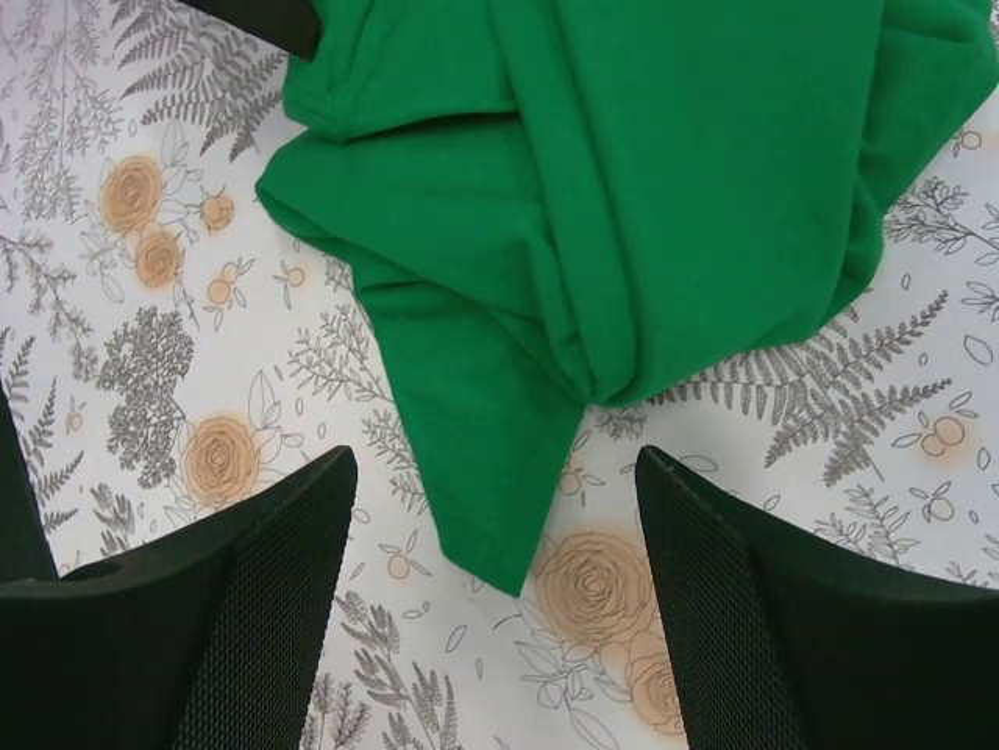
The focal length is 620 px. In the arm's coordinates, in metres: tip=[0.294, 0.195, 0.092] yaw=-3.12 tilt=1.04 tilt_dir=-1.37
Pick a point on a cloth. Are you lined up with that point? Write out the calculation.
Cloth: pixel (511, 163)
Spot straight below the gripper: (554, 464)
Error right in the image ≈ -0.004 m
Error up in the image ≈ 0.092 m
Image right, in the arm's axes = (cos(yaw), sin(yaw)) = (cos(-3.12), sin(-3.12)) = (-1.000, -0.022)
Image up, in the arm's axes = (-sin(yaw), cos(yaw)) = (0.022, -1.000)
Move = error right × image right + error up × image up = -0.004 × (-1.000, -0.022) + 0.092 × (0.022, -1.000) = (0.006, -0.092) m
Target = tip + move = (0.294, 0.195) + (0.006, -0.092) = (0.300, 0.103) m
Length of the move = √(0.006² + (-0.092)²) = 0.092 m
Lined up (within 0.02 m)? 0.092 ≥ 0.02, so no
